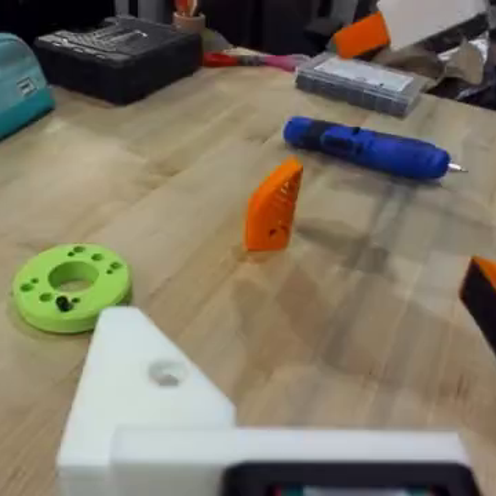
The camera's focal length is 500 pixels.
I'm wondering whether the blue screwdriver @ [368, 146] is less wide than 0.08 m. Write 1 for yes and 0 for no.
1
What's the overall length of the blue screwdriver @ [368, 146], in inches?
Best guess, 9 in.
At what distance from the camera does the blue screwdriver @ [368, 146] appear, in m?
I'd estimate 0.61 m.
